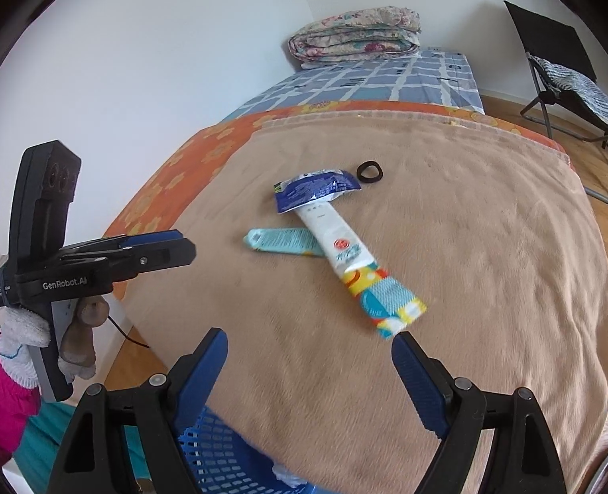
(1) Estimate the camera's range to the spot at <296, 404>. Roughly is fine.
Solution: 7 inches.
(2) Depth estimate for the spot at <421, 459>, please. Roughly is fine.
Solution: 4 inches.
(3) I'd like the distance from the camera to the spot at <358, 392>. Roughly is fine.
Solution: 6 inches.
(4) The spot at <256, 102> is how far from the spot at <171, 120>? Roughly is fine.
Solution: 15 inches.
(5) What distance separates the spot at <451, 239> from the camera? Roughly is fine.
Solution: 8 inches.
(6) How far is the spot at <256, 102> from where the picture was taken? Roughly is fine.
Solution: 37 inches.
